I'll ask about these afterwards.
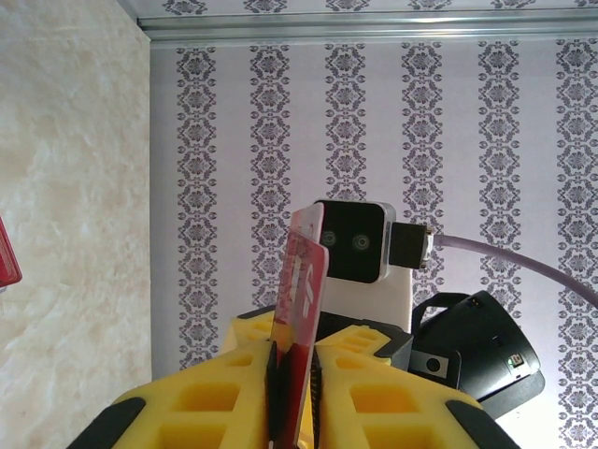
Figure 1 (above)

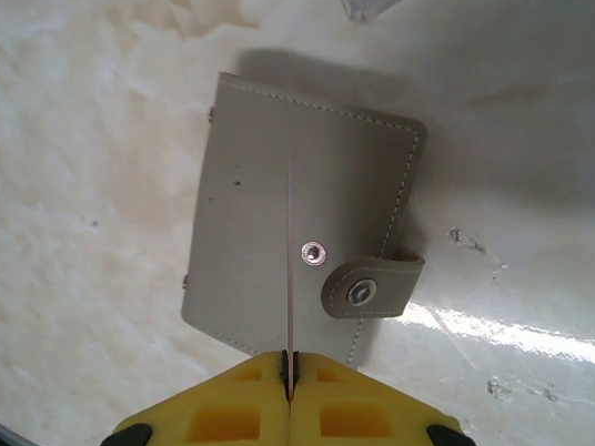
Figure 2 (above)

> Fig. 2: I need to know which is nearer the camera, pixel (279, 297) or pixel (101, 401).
Pixel (279, 297).
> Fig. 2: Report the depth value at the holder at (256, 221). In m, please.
Roughly 0.160m.
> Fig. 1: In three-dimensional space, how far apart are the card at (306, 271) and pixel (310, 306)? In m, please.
Roughly 0.011m.
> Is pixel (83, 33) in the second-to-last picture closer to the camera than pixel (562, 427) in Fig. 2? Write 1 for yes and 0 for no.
0
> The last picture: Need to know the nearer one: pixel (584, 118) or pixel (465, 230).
Pixel (584, 118).
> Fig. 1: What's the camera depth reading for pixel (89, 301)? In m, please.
Roughly 0.443m.
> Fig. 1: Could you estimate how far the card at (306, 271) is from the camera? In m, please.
Roughly 0.086m.
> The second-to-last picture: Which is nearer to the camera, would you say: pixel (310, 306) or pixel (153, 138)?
Pixel (310, 306).
